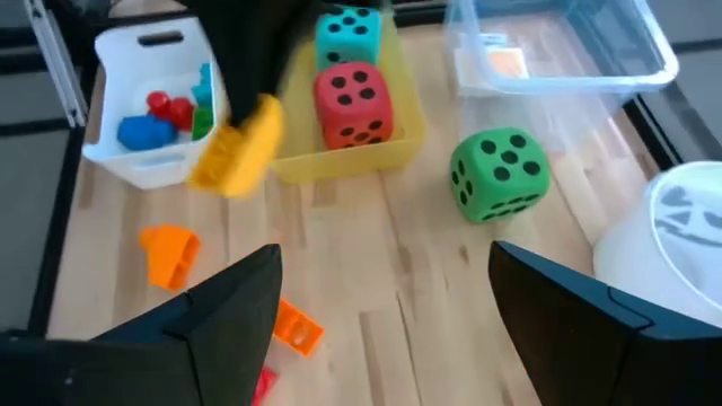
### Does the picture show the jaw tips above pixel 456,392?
yes

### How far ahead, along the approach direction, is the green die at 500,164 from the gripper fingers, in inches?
roughly 10.3 in

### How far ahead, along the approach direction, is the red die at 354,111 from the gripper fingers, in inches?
roughly 12.1 in

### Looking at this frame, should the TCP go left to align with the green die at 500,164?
no

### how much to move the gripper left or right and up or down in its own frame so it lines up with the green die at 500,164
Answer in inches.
5.1 in to the right, 1.5 in down

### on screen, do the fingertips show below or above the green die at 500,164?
below

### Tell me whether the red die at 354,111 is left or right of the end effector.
left

